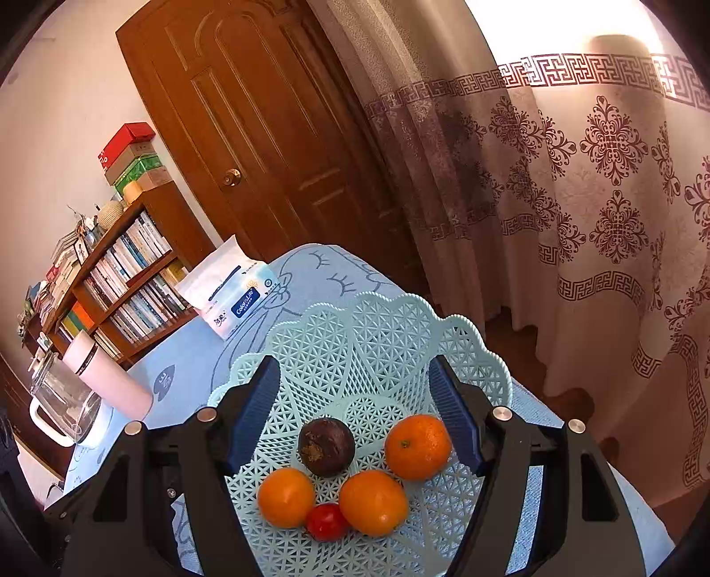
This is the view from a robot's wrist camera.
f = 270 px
I'm trying to figure out if the dark purple passion fruit at (326, 446) or the red cherry tomato at (327, 522) is closer to the camera. Which?
(A) the red cherry tomato
(B) the dark purple passion fruit
A
I'm trying to figure out if the surface at (476, 100) or the pale mint basket at (391, 329) is closer to the camera. Which?
(A) the surface at (476, 100)
(B) the pale mint basket at (391, 329)
B
I'm trying to figure out if the surface at (214, 143) or the surface at (493, 138) is closer to the camera. Which?
(A) the surface at (214, 143)
(B) the surface at (493, 138)
B
